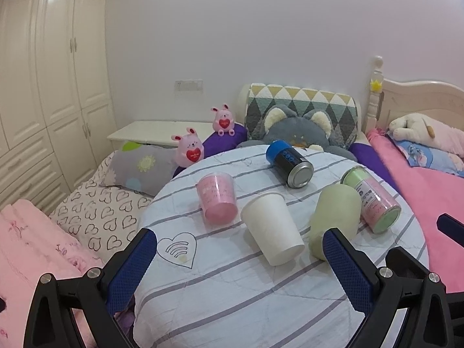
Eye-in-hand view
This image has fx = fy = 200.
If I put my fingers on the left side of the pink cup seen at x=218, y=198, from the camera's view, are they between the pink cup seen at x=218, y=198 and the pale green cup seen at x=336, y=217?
no
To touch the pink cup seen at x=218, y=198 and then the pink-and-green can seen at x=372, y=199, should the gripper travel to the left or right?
right
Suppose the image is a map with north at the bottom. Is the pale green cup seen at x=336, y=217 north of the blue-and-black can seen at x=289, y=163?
yes
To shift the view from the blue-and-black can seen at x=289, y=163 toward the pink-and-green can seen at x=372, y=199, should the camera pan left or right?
right
